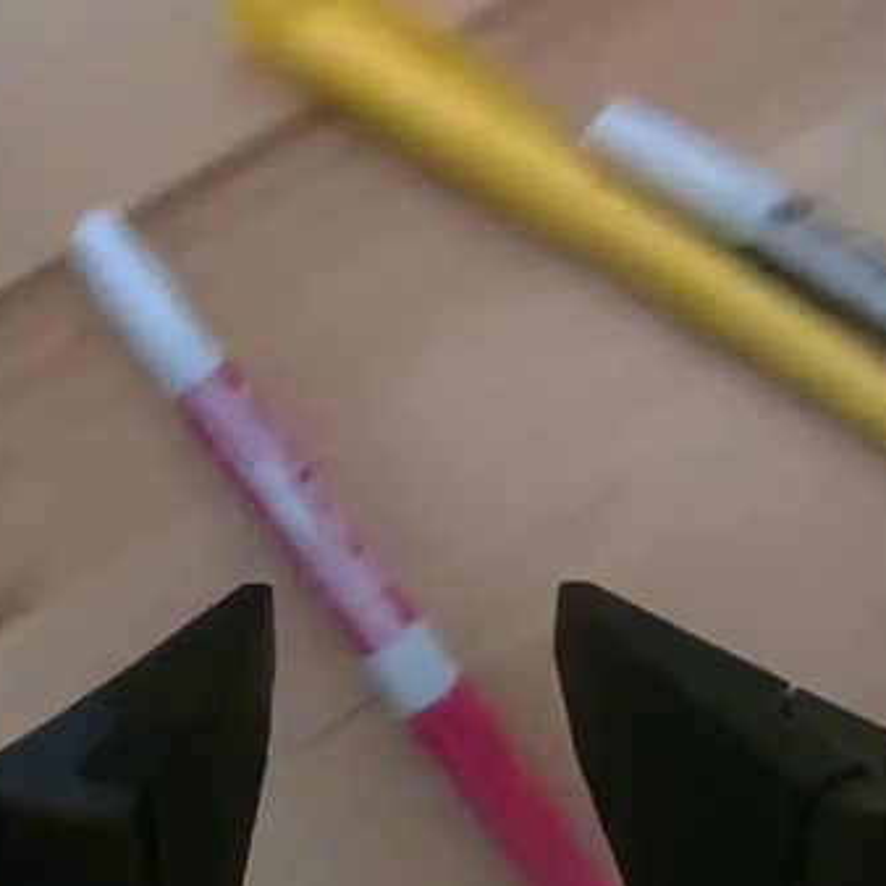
> Determine how far the end effector tips are from the red marker near <289, 512>. Answer in centimeters.
3.5 cm
